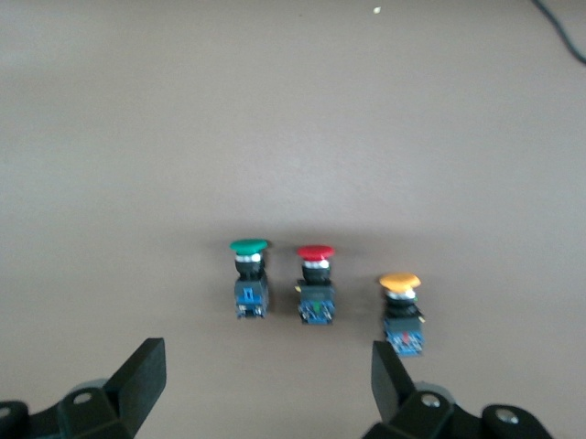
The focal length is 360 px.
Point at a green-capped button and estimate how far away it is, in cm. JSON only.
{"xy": [244, 247], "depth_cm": 35.5}
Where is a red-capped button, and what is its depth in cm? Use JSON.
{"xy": [312, 253], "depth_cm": 36.0}
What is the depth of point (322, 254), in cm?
35.7
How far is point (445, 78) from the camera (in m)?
0.369
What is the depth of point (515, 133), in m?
0.368
